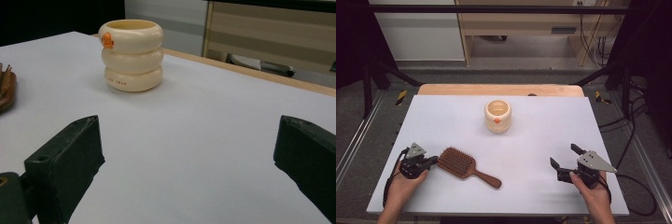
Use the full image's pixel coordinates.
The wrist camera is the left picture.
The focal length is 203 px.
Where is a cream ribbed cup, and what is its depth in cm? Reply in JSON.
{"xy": [131, 55], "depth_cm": 30.3}
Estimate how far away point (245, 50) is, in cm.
139.9
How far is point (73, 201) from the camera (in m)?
0.070
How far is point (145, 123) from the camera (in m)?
0.272
